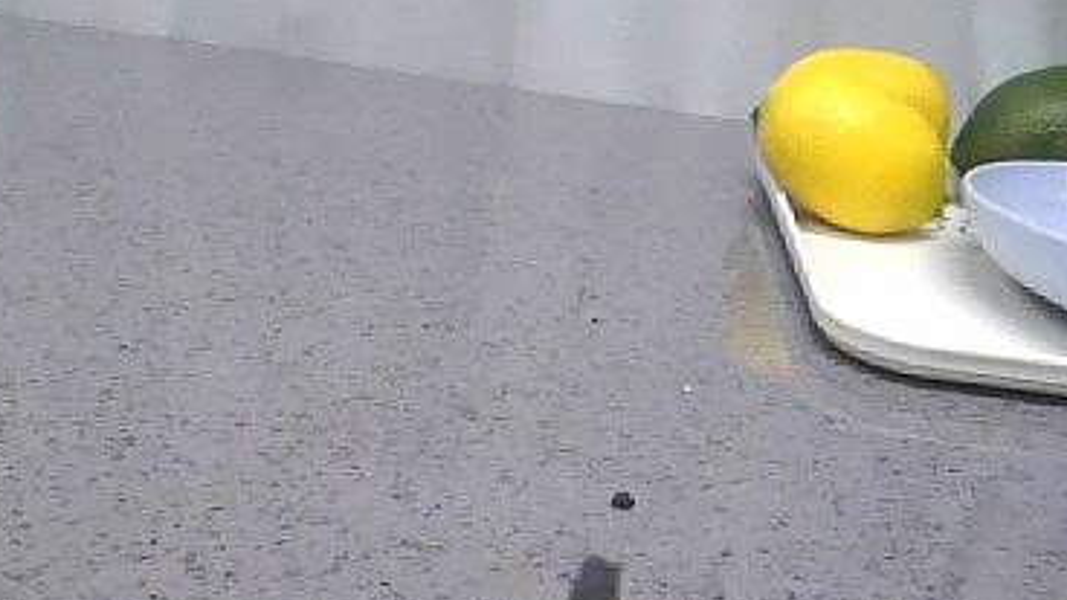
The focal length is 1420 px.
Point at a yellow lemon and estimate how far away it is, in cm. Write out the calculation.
Location: (859, 157)
Edge pixels: (761, 142), (943, 142)
Span in the image = 943 − 761 = 182 px
Real span ≈ 7.1 cm
Distance from the camera = focal length × real span ÷ span in the image = 1420 × 7.1 ÷ 182 = 55.4 cm
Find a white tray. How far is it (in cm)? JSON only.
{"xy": [917, 302], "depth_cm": 50.2}
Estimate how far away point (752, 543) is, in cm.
32.8
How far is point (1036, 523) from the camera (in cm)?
35.7
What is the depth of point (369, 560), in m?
0.300
